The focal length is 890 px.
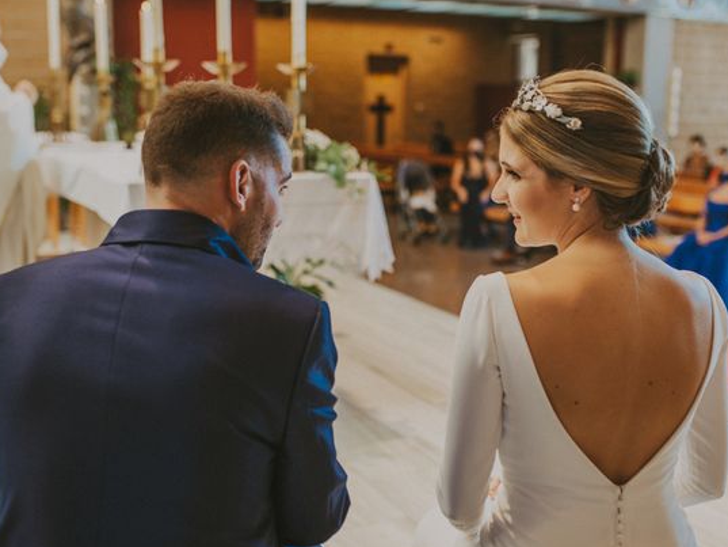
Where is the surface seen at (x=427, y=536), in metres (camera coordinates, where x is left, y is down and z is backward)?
(-0.14, 0.57, -1.94)

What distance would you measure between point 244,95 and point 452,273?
747cm

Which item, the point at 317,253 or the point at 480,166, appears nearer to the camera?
the point at 317,253

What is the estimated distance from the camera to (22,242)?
5.36 m

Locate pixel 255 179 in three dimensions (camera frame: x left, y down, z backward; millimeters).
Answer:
(185, -160, -1517)

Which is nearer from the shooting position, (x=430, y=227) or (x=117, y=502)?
(x=117, y=502)

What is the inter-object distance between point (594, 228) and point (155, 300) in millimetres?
820

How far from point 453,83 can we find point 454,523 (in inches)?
754

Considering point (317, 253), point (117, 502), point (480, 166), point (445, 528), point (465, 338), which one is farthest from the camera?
point (480, 166)

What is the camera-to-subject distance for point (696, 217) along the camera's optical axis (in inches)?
400

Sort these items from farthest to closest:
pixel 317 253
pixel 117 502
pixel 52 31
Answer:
1. pixel 52 31
2. pixel 317 253
3. pixel 117 502

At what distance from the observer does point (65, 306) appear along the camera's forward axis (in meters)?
1.29

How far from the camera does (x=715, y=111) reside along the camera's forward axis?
52.9 ft

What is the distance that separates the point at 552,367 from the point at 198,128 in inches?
28.5

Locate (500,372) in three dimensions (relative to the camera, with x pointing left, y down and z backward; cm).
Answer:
(-24, 18, -157)

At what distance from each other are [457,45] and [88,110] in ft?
36.8

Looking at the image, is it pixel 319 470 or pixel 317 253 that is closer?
pixel 319 470

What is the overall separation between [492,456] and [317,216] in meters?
2.66

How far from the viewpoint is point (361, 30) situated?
19.1 meters

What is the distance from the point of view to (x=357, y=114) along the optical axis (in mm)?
19759

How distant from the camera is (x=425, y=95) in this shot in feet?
65.6

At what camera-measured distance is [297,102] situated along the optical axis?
159 inches

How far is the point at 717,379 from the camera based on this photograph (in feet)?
5.65
